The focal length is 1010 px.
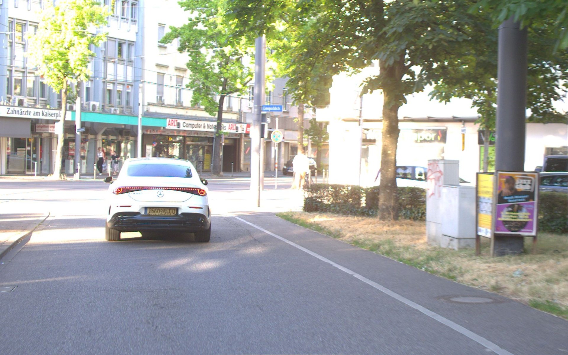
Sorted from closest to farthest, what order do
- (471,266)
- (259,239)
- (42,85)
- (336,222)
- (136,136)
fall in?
(471,266) → (259,239) → (336,222) → (42,85) → (136,136)

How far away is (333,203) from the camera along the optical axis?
26593 millimetres

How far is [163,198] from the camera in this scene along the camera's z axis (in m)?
16.5

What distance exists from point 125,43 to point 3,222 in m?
50.4

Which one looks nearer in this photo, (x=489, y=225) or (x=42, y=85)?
(x=489, y=225)

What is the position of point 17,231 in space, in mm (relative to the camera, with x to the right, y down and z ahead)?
(-4789, 1037, 18325)

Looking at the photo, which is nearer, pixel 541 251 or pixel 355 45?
pixel 541 251

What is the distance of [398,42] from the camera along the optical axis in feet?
62.8

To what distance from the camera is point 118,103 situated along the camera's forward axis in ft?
230

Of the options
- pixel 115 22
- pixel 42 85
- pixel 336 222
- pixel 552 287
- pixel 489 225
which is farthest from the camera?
pixel 42 85

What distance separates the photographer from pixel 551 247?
1500 centimetres

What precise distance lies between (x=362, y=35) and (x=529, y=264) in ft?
32.3

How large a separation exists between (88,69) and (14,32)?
19.0 feet

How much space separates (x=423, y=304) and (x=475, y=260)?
3.81 metres

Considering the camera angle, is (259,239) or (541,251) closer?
(541,251)

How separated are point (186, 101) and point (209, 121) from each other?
2529 mm

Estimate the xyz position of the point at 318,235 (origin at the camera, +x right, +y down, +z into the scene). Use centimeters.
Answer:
(69, 117, 1949)

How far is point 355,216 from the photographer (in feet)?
77.7

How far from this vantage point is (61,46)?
6346 cm

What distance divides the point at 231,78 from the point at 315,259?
59084mm

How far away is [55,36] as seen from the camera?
58279 mm

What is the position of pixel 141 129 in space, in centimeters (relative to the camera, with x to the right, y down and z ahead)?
(-998, -314, 7198)

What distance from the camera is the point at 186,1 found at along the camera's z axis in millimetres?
75723
